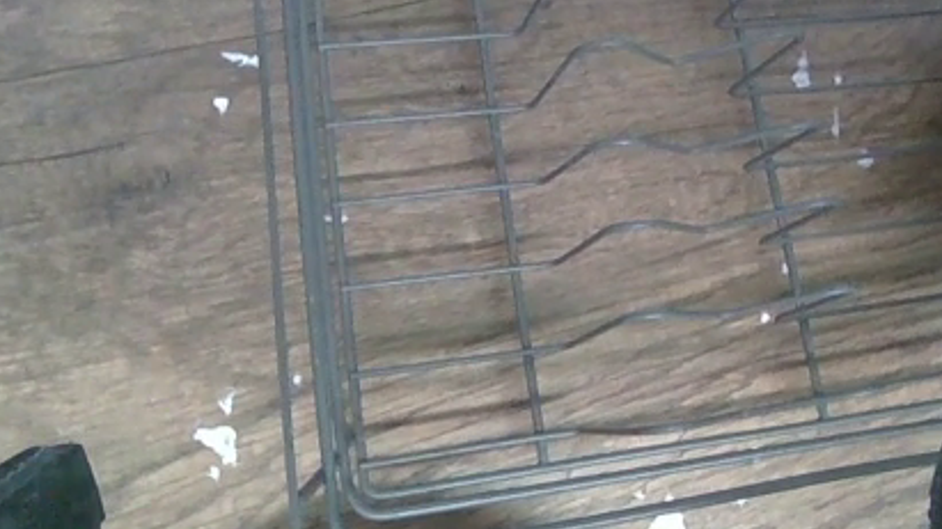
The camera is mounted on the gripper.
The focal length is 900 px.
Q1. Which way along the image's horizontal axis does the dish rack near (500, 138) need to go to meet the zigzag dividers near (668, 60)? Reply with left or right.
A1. Right.

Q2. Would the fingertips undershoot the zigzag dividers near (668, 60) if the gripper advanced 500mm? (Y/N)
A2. N.

